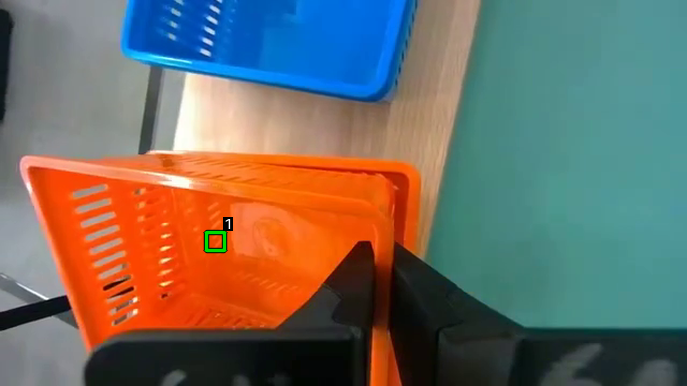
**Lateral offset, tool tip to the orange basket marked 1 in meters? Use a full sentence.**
The side-to-side move that centers the gripper on the orange basket marked 1 is 0.077 m to the left.

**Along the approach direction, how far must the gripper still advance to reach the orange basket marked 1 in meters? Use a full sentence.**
Projected onto the approach axis, the distance from the fingertips to the orange basket marked 1 comes to 0.061 m.

